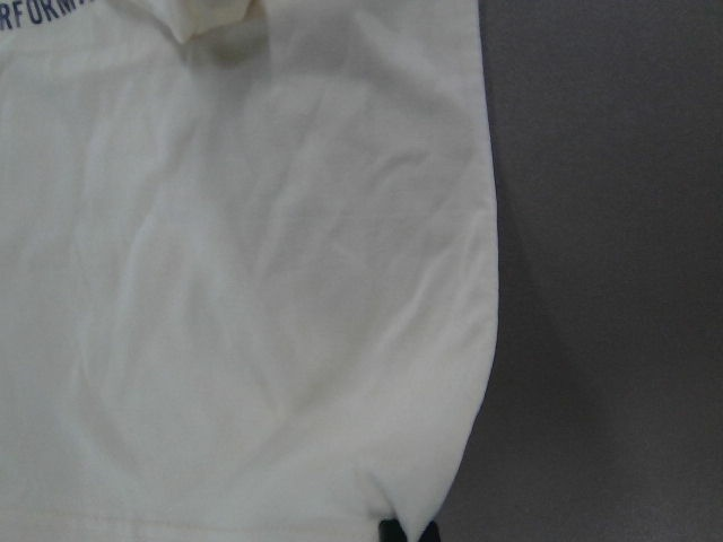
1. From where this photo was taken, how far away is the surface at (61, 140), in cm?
About 21.3 centimeters.
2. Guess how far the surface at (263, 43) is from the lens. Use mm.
About 191 millimeters.
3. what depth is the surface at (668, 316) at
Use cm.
About 17.4 centimeters.
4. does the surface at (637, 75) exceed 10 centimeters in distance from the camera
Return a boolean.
True
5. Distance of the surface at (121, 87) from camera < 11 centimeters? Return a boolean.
False
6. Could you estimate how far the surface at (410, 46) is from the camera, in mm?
About 181 millimeters.
